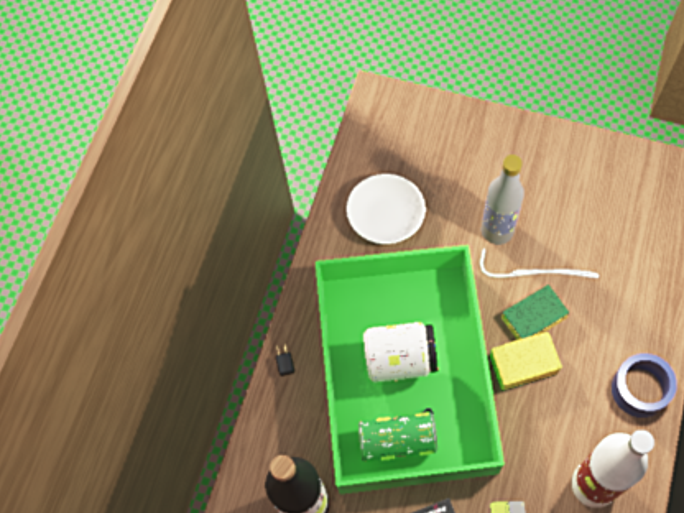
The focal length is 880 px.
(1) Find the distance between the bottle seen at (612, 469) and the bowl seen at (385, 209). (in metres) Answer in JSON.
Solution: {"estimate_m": 0.65}
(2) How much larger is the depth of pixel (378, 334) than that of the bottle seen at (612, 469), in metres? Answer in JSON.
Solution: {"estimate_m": 0.22}
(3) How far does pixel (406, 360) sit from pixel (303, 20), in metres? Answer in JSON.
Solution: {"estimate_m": 1.58}
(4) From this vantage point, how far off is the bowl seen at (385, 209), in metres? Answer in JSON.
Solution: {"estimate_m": 1.61}
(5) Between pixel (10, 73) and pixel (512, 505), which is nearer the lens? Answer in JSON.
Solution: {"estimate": "pixel (512, 505)"}
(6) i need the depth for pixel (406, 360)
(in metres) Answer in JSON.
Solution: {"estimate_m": 1.38}
